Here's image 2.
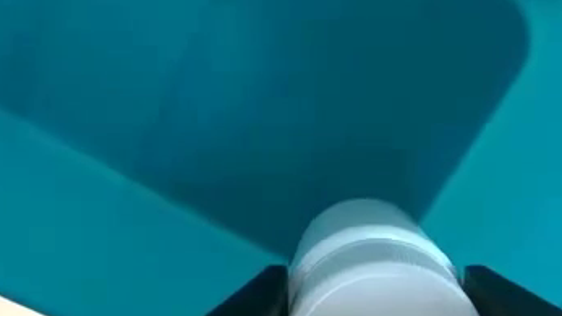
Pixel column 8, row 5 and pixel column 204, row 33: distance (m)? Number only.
0.051

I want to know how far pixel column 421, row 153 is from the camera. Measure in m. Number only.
0.162

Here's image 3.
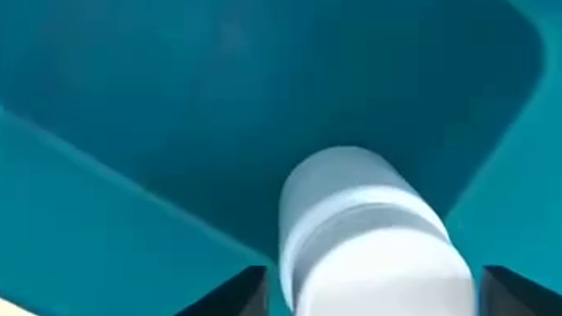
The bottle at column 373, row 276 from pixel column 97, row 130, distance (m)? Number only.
0.100

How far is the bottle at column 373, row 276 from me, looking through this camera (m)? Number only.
0.095

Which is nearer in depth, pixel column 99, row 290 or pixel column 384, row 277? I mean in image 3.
pixel column 384, row 277

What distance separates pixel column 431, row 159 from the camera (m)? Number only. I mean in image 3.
0.161

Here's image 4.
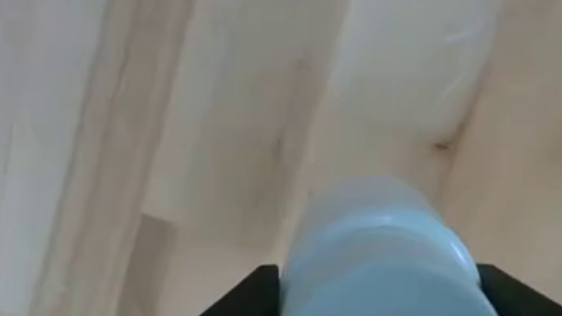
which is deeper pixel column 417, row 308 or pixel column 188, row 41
pixel column 188, row 41

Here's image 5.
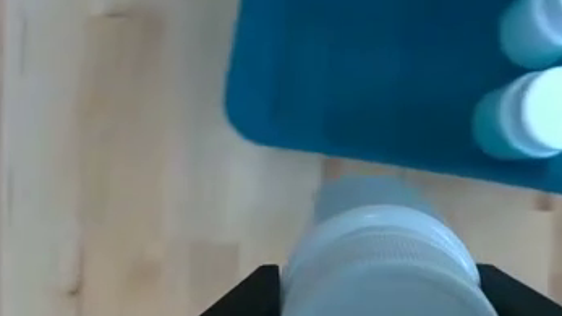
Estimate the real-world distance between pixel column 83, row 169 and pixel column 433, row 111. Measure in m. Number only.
0.195

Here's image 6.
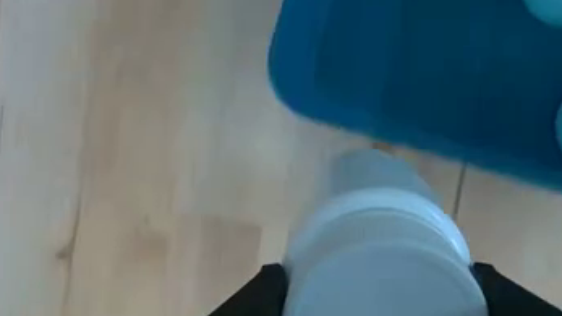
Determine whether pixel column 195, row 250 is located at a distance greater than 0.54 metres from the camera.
nope

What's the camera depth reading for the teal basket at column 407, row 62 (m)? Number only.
0.238

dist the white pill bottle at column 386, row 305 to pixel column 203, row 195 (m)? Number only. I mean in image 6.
0.175

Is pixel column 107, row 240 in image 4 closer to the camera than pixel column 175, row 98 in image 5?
yep

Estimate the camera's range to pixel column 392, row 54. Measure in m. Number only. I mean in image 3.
0.155

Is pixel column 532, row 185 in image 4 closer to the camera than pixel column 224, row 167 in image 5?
yep

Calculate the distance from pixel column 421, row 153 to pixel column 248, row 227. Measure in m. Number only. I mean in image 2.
0.059

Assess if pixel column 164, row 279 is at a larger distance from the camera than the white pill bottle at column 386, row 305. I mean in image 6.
yep

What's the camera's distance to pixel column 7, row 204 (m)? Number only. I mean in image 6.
0.261

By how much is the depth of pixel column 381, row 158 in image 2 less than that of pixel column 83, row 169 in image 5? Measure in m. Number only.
0.139

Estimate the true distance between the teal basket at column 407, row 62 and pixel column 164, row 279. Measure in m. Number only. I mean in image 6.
0.152

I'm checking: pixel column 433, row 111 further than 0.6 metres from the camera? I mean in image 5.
nope

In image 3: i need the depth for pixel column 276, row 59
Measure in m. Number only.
0.156

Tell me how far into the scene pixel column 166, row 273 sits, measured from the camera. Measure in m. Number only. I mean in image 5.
0.295

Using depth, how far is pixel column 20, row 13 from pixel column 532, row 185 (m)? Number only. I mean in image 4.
0.163

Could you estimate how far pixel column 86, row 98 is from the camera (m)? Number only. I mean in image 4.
0.169

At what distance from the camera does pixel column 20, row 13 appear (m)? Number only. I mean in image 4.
0.168

